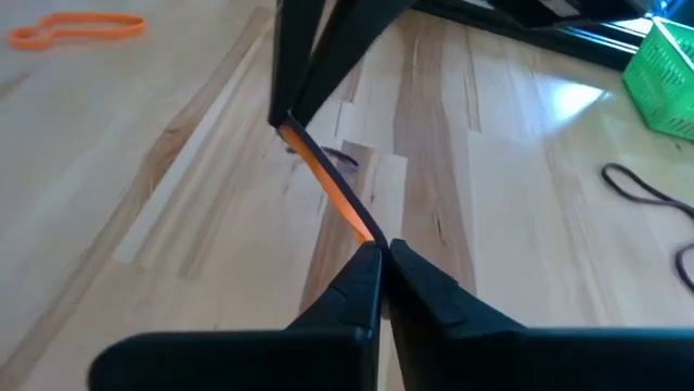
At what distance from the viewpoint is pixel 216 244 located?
0.557 ft

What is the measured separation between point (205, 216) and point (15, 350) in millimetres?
84

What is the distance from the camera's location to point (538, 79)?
0.34 m

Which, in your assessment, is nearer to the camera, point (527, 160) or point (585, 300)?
point (585, 300)

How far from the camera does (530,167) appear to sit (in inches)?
10.02

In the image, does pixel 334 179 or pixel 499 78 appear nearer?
pixel 334 179

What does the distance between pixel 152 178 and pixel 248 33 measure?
6.23 inches

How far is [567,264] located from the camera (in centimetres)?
20.8

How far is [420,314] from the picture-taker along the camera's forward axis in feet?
0.23

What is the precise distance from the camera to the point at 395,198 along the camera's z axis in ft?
0.69

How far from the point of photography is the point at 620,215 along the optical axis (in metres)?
0.24

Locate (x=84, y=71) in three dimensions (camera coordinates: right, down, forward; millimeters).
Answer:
(-171, -78, 220)

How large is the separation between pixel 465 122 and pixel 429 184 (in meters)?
0.08

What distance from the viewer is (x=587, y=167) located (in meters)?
0.27

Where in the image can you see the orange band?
(330, 190)

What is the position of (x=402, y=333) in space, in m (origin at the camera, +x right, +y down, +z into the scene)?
(0.011, 0.032, 0.082)

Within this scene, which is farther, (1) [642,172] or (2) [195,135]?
(1) [642,172]
